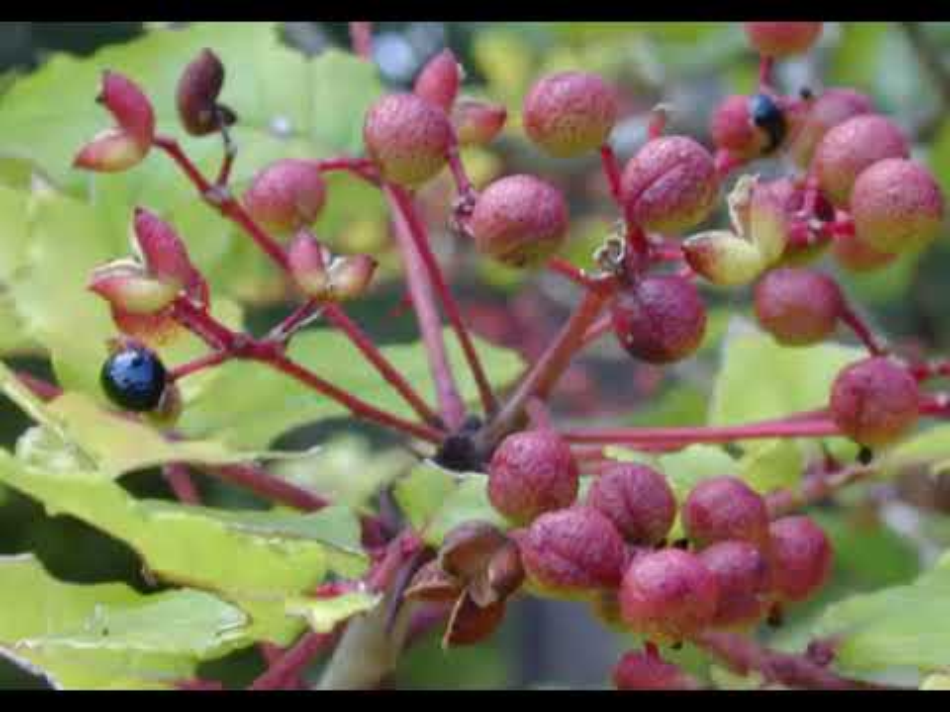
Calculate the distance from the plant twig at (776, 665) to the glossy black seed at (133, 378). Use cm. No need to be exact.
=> ~4 centimeters
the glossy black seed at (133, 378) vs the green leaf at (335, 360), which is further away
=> The green leaf.
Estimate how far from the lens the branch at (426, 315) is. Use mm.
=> It's 167 millimeters away.
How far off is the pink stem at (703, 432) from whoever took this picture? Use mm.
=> It's about 158 millimeters away.
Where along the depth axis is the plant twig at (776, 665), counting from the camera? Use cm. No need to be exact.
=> I'd say 15 centimeters.
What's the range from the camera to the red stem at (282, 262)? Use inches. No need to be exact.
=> About 6 inches from the camera.
